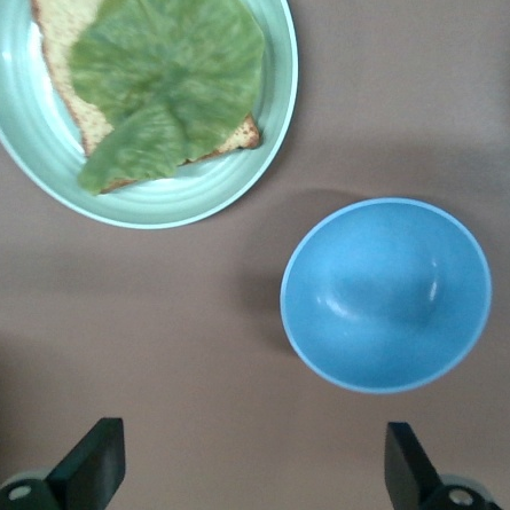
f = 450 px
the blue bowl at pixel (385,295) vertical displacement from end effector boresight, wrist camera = Up 3.4 cm.
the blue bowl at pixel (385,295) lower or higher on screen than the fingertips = Higher.
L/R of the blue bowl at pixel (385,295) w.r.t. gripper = Right.
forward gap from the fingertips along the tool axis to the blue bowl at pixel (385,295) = 17.3 cm.
